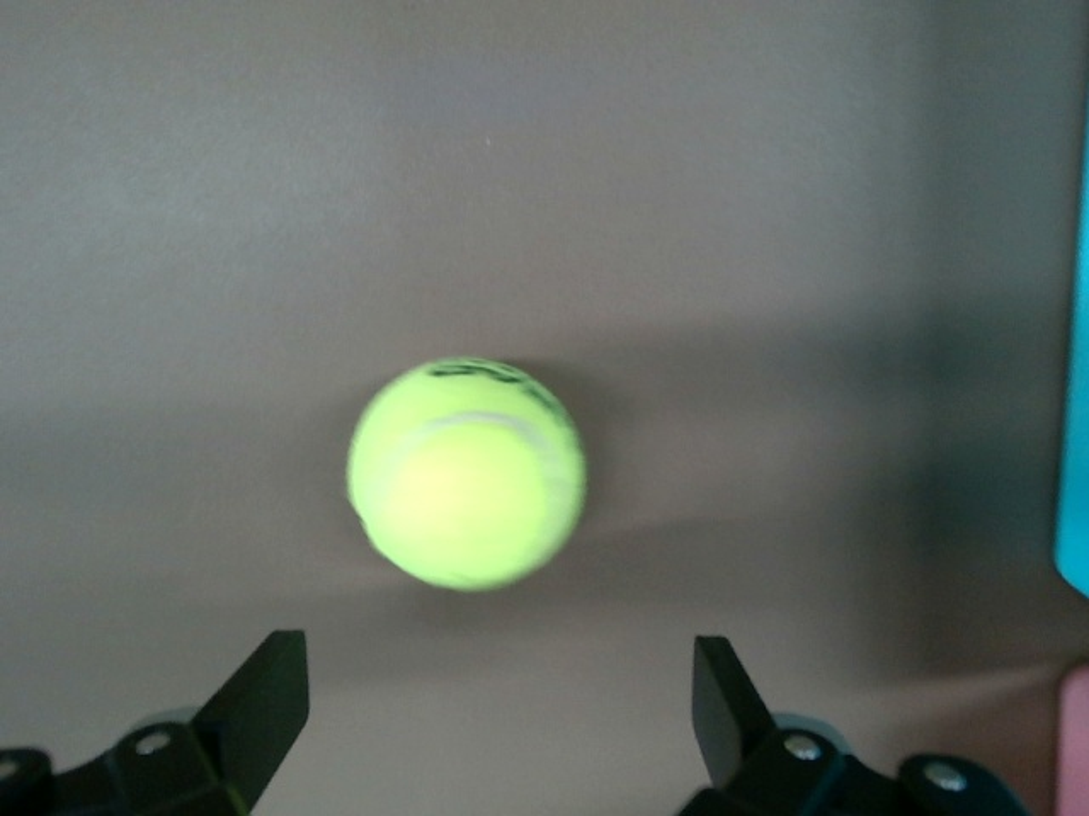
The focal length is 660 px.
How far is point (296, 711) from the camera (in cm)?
14.5
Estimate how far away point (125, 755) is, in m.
0.101
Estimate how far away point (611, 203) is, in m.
0.212
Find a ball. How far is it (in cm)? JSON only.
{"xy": [467, 463], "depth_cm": 17.3}
